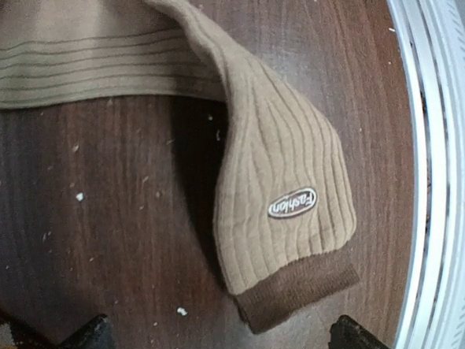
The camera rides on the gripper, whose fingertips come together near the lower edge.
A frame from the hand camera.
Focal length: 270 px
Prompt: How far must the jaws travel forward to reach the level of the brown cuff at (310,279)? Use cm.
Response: 3.7 cm

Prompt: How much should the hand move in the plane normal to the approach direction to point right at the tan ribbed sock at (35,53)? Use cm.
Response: 9.5 cm left / 11.2 cm up

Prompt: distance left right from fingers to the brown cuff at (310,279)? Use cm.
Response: 4.6 cm right

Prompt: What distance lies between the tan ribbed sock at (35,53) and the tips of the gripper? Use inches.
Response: 6.2 in

